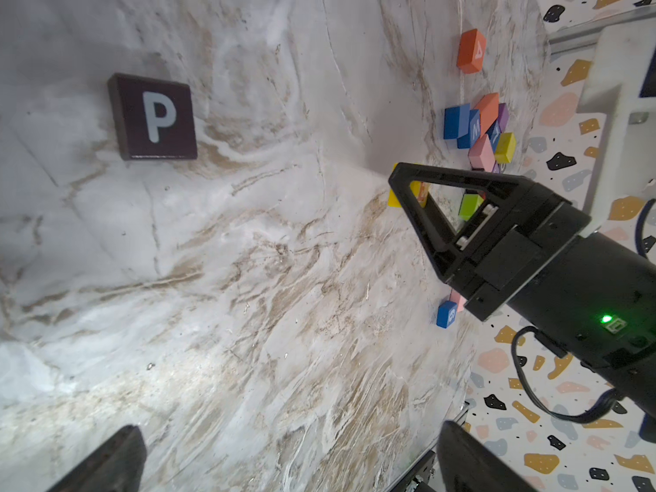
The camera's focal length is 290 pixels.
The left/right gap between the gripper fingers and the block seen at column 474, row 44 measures 18.5 centimeters right.
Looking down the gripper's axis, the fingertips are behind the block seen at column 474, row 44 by 30.0 centimeters.
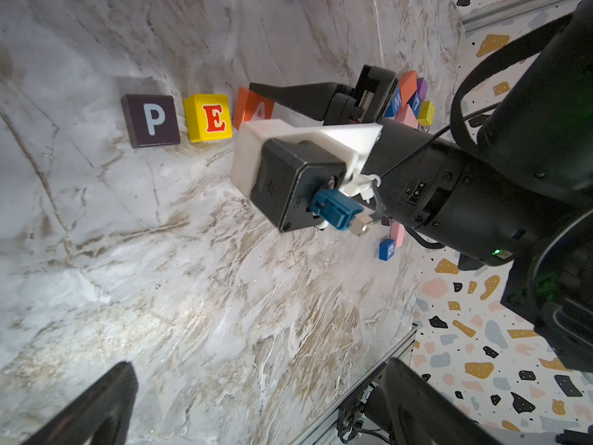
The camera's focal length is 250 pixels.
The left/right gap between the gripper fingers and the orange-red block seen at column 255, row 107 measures 0.4 centimeters left.
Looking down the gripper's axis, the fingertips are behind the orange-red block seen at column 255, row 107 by 15.9 centimeters.
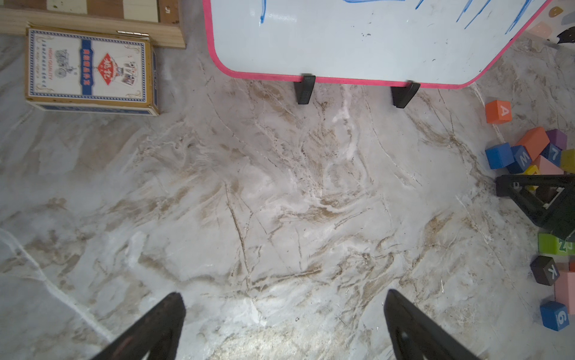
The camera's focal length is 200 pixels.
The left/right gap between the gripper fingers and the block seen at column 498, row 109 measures 31.6 centimeters right.
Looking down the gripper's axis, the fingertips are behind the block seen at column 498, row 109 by 25.3 centimeters.
